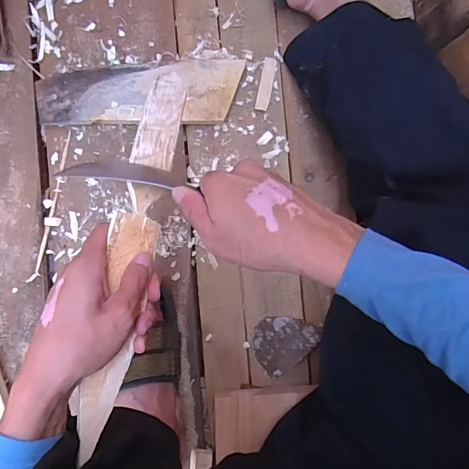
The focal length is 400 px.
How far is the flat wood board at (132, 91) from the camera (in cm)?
55.8
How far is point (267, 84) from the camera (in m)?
0.583
